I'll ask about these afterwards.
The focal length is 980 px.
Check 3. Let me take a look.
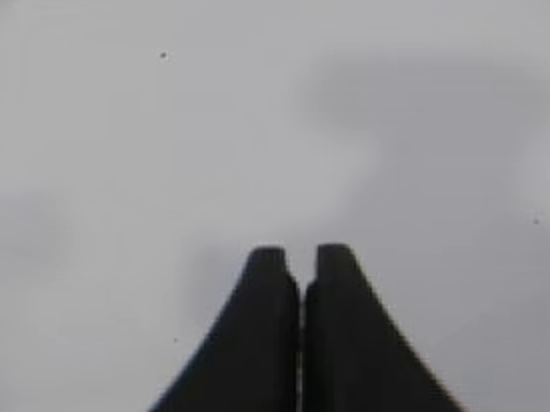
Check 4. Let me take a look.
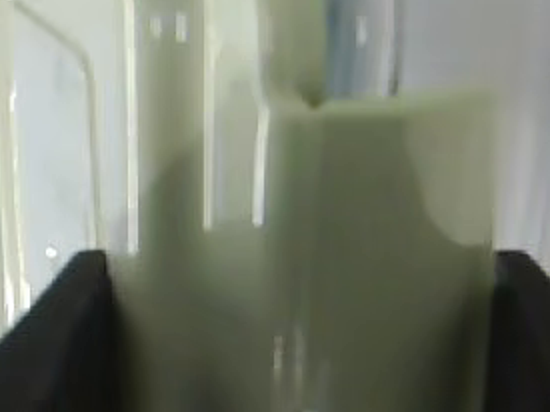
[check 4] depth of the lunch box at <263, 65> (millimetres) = 83
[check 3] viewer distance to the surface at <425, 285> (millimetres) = 378
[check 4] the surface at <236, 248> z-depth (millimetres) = 91
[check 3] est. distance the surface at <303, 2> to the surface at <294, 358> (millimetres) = 358
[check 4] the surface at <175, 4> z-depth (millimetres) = 89
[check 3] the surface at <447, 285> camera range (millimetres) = 378
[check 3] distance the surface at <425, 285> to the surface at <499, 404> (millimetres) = 51
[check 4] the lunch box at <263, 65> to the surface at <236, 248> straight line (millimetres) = 18
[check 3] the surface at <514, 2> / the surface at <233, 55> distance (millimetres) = 134
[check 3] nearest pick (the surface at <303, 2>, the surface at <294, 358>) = surface at <294, 358>
